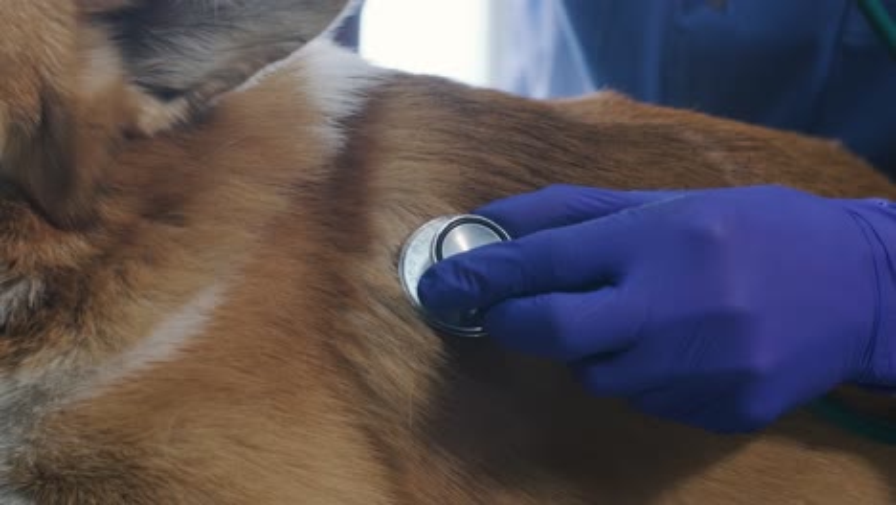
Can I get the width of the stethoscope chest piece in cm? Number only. 4.0
